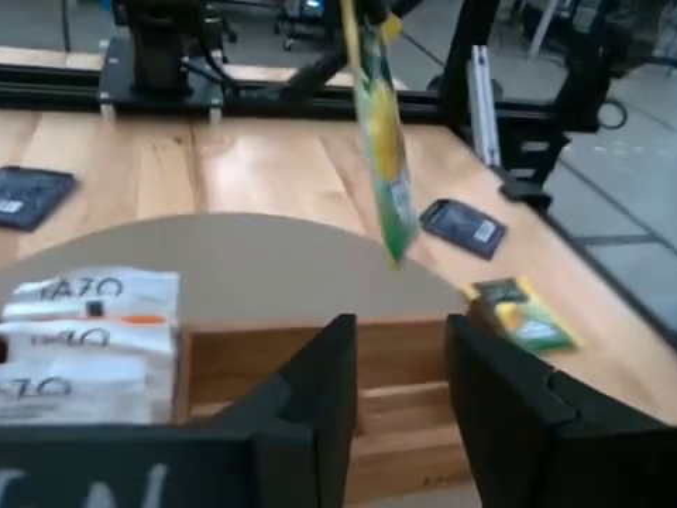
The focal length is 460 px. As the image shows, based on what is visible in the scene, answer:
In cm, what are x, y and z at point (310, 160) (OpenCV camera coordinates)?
(-2.8, -9.9, 48.4)

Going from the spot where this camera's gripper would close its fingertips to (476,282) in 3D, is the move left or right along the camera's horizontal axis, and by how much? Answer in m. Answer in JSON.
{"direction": "right", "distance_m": 0.095}

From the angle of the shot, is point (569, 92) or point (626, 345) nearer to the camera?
point (626, 345)

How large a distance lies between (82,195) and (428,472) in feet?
1.10

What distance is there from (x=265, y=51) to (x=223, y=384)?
3.31 m

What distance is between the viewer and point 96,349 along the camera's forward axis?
0.18 m

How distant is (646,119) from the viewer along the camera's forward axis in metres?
3.82

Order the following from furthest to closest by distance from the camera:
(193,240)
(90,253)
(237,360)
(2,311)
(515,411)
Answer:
(193,240)
(90,253)
(2,311)
(237,360)
(515,411)

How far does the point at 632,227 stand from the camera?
2242 millimetres

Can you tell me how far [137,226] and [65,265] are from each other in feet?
0.20

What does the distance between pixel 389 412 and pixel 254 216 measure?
0.21 metres

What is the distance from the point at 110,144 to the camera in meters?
0.45

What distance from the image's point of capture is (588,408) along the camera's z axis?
6.0cm

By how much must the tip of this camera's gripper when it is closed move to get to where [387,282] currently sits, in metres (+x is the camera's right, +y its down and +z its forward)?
(0.022, 0.002, 0.239)

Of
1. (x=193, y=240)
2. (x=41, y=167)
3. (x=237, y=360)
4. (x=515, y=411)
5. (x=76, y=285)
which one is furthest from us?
(x=41, y=167)

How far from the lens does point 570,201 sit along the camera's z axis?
2.37 meters

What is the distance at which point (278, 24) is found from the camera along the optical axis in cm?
365.8

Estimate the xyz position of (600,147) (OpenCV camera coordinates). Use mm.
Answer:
(1826, -743, 3083)

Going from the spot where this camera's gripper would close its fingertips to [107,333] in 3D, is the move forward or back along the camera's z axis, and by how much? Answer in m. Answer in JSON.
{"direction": "forward", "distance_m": 0.078}

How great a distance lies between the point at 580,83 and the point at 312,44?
124.66 inches

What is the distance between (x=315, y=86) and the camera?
548 millimetres

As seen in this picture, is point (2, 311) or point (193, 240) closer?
point (2, 311)

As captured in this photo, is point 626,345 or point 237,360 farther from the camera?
point 626,345

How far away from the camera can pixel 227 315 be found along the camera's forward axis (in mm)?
298

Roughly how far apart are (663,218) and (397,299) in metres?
2.69

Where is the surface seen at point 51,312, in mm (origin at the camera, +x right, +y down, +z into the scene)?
(-116, 24, 189)

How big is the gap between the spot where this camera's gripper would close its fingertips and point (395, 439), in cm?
10.6
